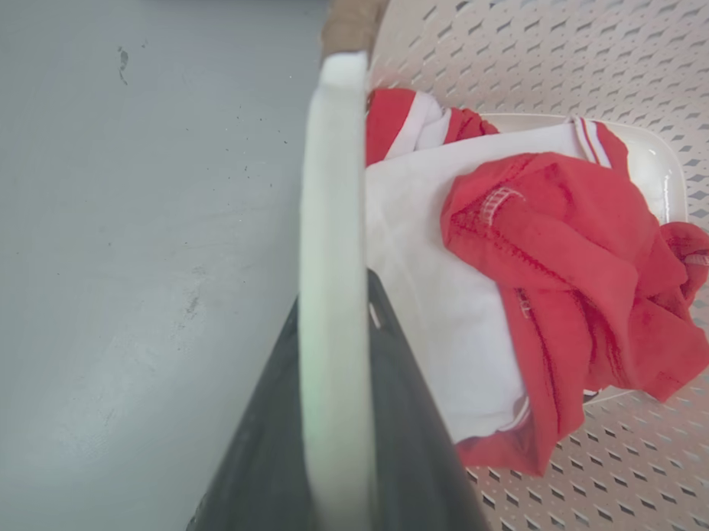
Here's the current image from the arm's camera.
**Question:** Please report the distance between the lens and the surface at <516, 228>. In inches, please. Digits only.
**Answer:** 6.0

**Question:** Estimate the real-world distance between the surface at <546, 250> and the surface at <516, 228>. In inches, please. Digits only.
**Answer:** 0.6

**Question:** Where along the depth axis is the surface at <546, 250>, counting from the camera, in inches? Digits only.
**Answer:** 6.0

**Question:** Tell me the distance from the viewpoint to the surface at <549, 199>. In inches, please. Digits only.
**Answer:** 6.5

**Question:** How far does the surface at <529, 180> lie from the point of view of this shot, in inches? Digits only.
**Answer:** 6.4

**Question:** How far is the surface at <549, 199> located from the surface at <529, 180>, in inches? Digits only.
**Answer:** 0.5

